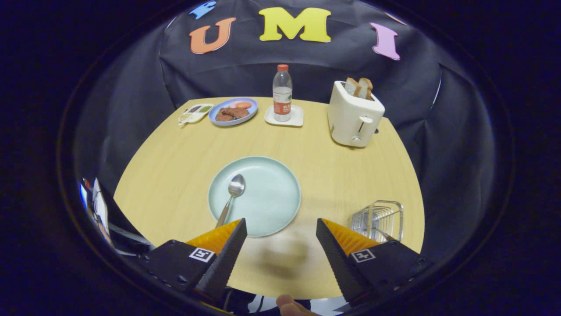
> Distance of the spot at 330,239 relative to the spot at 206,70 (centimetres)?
96.1
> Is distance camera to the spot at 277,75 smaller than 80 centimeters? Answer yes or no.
Yes
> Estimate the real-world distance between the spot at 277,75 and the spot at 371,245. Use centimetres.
46.0
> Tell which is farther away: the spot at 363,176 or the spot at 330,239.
spot at 363,176
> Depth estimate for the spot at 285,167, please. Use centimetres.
32.2
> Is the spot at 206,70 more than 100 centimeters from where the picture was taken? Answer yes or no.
No
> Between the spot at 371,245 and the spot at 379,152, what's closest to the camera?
spot at 371,245
